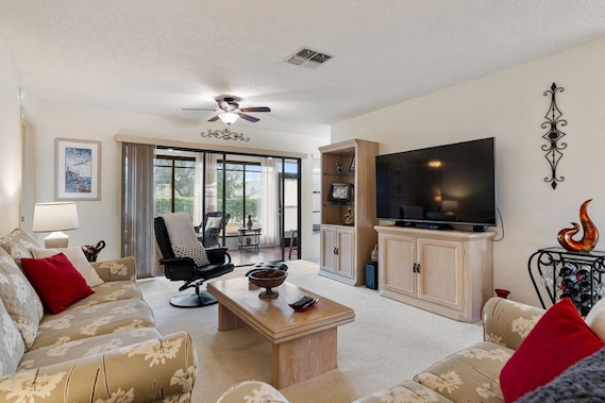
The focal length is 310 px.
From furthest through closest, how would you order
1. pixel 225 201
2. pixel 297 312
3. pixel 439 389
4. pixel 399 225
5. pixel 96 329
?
pixel 225 201 > pixel 399 225 > pixel 297 312 > pixel 96 329 > pixel 439 389

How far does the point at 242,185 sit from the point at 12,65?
3331mm

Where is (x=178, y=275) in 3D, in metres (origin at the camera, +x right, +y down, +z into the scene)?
(-1.34, 0.80, 3.32)

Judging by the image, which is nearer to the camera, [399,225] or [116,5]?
[116,5]

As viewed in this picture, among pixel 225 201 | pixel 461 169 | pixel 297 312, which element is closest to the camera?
pixel 297 312

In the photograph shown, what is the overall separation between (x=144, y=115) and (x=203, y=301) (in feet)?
10.0

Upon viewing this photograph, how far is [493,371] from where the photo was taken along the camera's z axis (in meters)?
1.27

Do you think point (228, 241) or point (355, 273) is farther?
point (228, 241)

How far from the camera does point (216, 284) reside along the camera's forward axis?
2.78m

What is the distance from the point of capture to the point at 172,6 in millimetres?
2159

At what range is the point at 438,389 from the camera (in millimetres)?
1197

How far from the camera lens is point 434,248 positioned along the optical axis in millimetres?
3314

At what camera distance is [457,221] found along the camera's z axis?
10.8ft

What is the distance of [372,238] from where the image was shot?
178 inches

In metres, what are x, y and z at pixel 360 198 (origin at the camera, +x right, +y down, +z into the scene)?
(0.83, -0.04, 4.40)

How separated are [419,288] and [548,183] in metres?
1.61

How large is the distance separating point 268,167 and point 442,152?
3307 millimetres

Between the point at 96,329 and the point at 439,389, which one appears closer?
the point at 439,389

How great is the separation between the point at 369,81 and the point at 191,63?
190 centimetres

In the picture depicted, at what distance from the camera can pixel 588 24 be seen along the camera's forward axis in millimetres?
2400

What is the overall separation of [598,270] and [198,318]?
3.46 m

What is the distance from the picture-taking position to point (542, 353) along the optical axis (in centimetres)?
96

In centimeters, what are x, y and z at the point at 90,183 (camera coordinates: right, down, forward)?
(-301, -26, 439)
